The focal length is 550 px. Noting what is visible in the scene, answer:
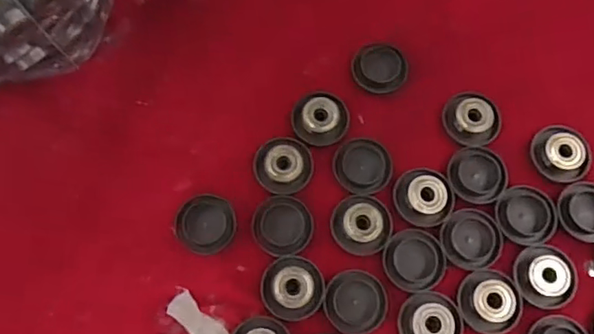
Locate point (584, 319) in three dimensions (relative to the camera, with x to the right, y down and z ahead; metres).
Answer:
(0.155, 0.082, 0.300)

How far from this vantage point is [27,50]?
0.971 ft

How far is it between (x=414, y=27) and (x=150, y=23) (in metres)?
0.167

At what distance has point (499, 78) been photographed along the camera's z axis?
34.1cm

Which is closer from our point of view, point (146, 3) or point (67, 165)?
point (67, 165)

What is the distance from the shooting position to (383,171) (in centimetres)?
31.6

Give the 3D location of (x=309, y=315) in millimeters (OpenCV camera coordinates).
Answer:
(7, 78, 291)

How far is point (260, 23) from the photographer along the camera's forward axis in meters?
0.347

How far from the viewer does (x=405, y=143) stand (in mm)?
325

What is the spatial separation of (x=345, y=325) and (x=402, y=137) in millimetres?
113

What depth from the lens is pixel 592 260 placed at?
1.005ft

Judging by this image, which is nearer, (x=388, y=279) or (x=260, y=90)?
(x=388, y=279)

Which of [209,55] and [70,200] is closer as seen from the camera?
[70,200]

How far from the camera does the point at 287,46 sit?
34.5 cm

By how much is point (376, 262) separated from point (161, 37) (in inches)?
7.38

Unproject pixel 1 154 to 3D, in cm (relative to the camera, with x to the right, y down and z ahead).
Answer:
(-16.5, -0.7, 30.5)

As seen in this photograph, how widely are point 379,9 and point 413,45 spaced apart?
1.27 inches

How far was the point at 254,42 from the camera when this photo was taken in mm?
344

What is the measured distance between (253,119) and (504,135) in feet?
0.486

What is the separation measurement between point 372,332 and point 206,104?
0.528 feet

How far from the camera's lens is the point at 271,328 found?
285 millimetres
